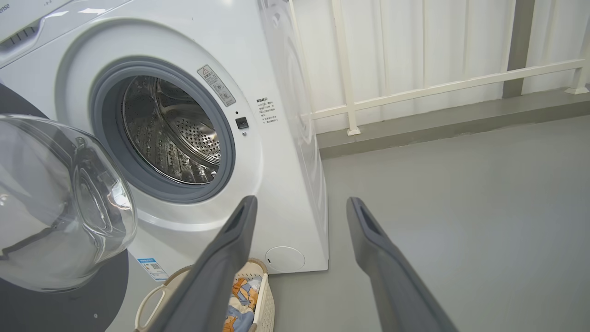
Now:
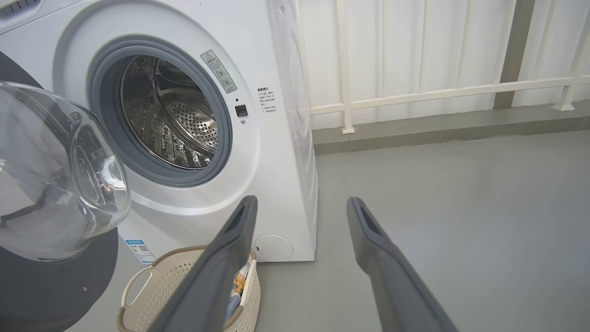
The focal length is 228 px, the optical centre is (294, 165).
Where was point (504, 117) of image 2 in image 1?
[514, 106]
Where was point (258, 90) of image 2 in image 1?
[257, 101]
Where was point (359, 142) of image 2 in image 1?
[366, 142]
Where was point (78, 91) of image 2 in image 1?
[81, 116]
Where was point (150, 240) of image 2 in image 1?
[161, 258]
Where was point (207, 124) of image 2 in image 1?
[211, 137]
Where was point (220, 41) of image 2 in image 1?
[215, 55]
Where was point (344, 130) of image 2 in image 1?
[349, 131]
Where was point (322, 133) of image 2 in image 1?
[327, 136]
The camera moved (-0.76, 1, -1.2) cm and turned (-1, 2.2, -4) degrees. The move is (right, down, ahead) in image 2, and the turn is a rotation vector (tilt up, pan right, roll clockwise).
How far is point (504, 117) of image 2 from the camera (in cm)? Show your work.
Same point in image 1: (514, 106)
Lens distortion: too large to triangulate
Estimated depth ≈ 114.2 cm
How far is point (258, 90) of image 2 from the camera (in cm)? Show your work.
Same point in image 1: (257, 101)
Lens distortion: small
Corrected for the turn = (257, 101) rotated by (1, -2.2, 4) degrees = (253, 93)
Shift in x = 253 - 258 = -5 px, too small to triangulate
Estimated depth ≈ 42.4 cm
